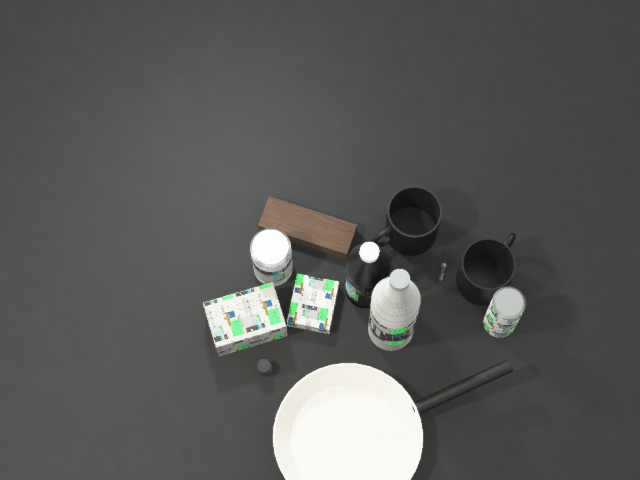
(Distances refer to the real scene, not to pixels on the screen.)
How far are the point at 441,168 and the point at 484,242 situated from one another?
0.627ft

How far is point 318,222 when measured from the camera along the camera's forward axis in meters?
2.300

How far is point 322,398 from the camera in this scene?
7.339ft

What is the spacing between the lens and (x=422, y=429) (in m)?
2.224

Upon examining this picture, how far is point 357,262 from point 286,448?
0.331 metres

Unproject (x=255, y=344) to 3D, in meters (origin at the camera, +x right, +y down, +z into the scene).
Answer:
(-0.107, 0.174, 2.261)

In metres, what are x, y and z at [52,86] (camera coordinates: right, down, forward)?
(-0.474, -0.272, 2.414)

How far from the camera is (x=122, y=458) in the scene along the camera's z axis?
7.259 ft

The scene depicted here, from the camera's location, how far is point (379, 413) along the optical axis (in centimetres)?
222.9

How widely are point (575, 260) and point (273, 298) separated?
52.0cm

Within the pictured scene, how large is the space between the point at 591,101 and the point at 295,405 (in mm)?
752

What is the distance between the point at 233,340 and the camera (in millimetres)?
2204

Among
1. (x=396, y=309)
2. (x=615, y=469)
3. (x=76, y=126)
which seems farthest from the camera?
(x=76, y=126)

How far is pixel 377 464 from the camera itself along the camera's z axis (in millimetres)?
2203

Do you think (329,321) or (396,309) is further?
(329,321)

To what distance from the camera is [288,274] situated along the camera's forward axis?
7.464 ft
